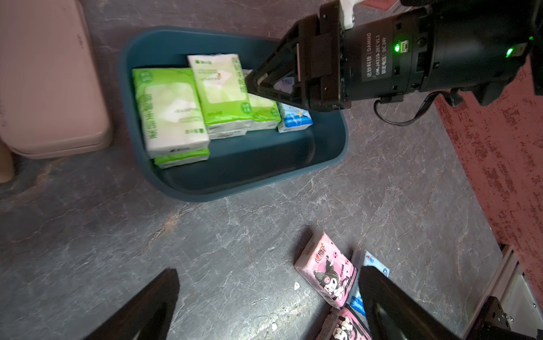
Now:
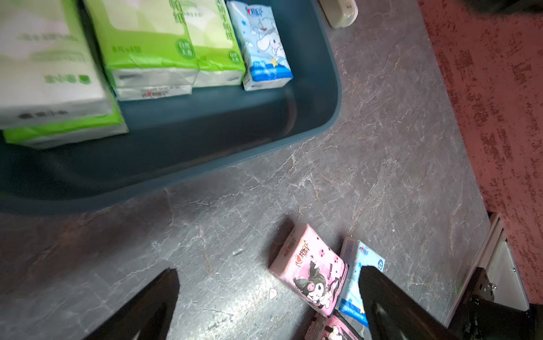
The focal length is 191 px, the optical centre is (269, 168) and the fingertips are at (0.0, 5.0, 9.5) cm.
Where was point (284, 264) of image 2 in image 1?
[306, 260]
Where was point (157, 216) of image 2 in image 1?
[219, 216]
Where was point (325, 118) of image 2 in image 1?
[337, 152]
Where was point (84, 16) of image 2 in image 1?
[198, 98]
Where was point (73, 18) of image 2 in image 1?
[196, 99]
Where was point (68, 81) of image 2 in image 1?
[194, 132]
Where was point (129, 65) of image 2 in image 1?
[215, 122]
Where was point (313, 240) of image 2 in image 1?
[328, 244]
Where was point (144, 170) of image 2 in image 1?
[214, 185]
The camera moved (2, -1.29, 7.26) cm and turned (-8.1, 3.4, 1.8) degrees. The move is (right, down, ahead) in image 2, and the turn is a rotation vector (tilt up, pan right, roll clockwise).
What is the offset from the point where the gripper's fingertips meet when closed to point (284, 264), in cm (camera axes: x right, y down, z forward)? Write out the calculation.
In image 1: (306, 260)
Lens distortion: small
With the camera's turn undone = (306, 260) rotated by (8.1, -3.4, -1.8) degrees = (295, 227)
Shift in y = 227 - 264 = -37 px
Pixels from centre = 227 - 168 = 59 px
Depth = (focal length * move down - pixels from centre * move ahead) / shift = (191 * (-1.29) - 59 * 7.26) / (-37) = (-246.39 - 428.34) / (-37) = -674.73 / (-37) = 18.2 cm
Right of the camera ~ 1.4 cm
Down from the camera ~ 8.5 cm
Offset = (right, down, depth) - fingertips = (1.4, 8.5, 18.2) - (0.0, 5.0, 9.5) = (1.4, 3.5, 8.7) cm
Is that point where the fingertips would close? no
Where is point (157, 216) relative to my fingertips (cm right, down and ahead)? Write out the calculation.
In image 1: (219, 216)
Lens distortion: small
With the camera's turn undone = (219, 216) rotated by (8.1, -3.4, -1.8) degrees = (209, 190)
Shift in x = 209 - 157 = 52 px
Pixels from centre = 209 - 269 = -60 px
Depth = (focal length * move right - pixels from centre * move ahead) / shift = (191 * 2 - (-60) * 7.26) / 52 = (382 - (-435.6)) / 52 = 817.6 / 52 = 15.7 cm
Right of the camera ~ -9.2 cm
Down from the camera ~ 3.6 cm
Offset = (right, down, depth) - fingertips = (-9.2, 3.6, 15.7) - (0.0, 5.0, 9.5) = (-9.2, -1.4, 6.2) cm
Is that point where the fingertips would close? no
